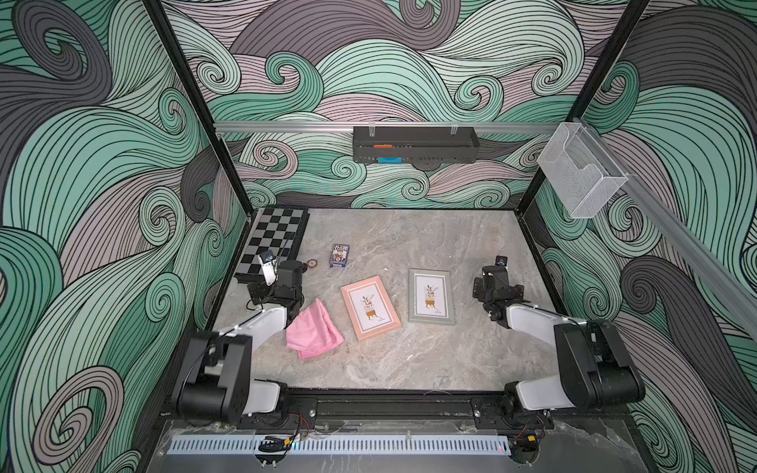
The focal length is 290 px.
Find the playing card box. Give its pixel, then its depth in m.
(338, 259), 1.051 m
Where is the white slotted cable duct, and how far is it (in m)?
(226, 447), 0.704 m
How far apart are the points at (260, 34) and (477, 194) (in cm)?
95.3
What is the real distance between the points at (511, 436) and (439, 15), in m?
1.098
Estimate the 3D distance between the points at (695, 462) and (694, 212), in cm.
52.8
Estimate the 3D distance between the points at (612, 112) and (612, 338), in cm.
68.4
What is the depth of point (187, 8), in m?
0.737
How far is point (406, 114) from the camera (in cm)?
96.0
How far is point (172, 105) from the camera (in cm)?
81.0
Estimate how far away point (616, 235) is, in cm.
80.1
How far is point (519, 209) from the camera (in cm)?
126.1
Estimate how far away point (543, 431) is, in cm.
71.2
